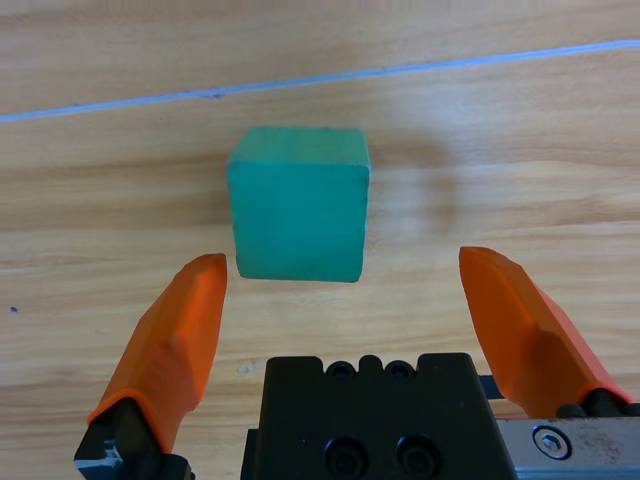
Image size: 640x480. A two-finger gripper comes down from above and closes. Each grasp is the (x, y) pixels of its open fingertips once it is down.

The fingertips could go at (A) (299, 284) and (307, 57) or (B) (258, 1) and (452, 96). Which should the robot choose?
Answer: A

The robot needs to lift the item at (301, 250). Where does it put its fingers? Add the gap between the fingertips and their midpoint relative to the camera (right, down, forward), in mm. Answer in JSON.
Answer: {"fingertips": [[222, 185], [391, 190]], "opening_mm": 62, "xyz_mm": [-4, -20, 144]}

